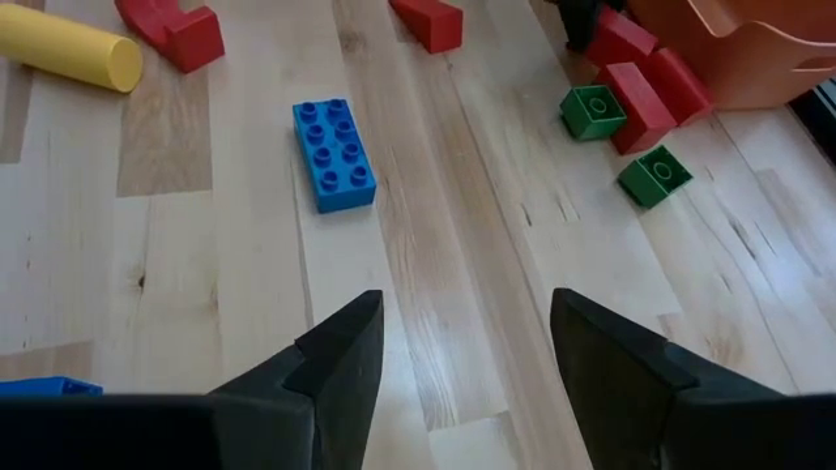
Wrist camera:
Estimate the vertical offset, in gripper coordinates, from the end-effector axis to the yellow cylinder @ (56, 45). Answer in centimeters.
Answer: up by 7.3
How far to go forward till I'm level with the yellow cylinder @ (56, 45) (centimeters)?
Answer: 14.5
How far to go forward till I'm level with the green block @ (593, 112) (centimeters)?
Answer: 21.3
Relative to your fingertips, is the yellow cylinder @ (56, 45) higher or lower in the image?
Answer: higher
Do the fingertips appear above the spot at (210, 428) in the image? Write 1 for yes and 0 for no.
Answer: 1
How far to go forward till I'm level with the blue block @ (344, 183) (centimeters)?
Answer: 12.9
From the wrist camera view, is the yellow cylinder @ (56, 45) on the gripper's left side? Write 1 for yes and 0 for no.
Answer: 1
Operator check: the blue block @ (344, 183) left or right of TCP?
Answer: left
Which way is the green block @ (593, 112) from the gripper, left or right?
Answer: right
